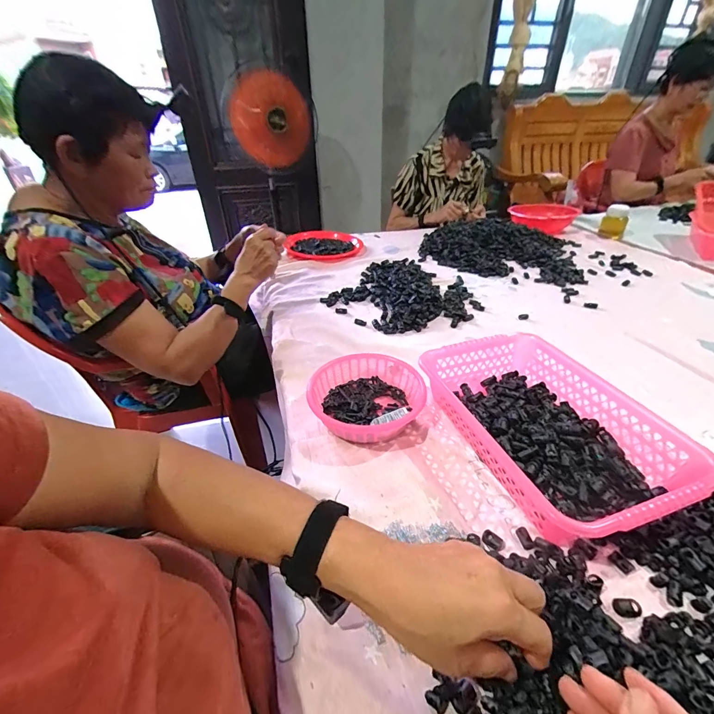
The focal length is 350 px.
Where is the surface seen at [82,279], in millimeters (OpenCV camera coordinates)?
(-444, -126, 567)

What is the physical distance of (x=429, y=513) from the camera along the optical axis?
400mm

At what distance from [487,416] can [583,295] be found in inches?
22.84

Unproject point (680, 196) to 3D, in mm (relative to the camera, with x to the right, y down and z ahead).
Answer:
(1433, -710, 1555)

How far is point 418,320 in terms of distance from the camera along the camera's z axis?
29.61 inches

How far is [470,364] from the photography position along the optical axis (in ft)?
1.86

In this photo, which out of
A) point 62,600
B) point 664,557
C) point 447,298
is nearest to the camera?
point 62,600

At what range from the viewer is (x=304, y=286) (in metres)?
0.94

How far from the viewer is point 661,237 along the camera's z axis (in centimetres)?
127.0

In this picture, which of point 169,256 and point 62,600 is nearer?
point 62,600

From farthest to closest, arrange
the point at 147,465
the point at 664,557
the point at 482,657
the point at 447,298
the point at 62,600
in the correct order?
the point at 447,298, the point at 664,557, the point at 147,465, the point at 482,657, the point at 62,600

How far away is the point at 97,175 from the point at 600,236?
146.6cm

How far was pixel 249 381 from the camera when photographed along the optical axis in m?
0.89

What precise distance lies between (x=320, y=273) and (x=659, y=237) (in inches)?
49.14

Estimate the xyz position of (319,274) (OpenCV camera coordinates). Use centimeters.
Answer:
(-10.6, -23.5, 100.3)

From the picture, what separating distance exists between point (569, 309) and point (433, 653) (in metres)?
0.80

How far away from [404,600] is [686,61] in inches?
87.32

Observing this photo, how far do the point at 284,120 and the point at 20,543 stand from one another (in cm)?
189.2

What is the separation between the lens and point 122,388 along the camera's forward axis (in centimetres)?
76.2

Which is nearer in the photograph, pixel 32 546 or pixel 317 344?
pixel 32 546

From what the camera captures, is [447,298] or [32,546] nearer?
[32,546]

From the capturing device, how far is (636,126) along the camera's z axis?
1537 mm

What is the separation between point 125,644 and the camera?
0.685ft
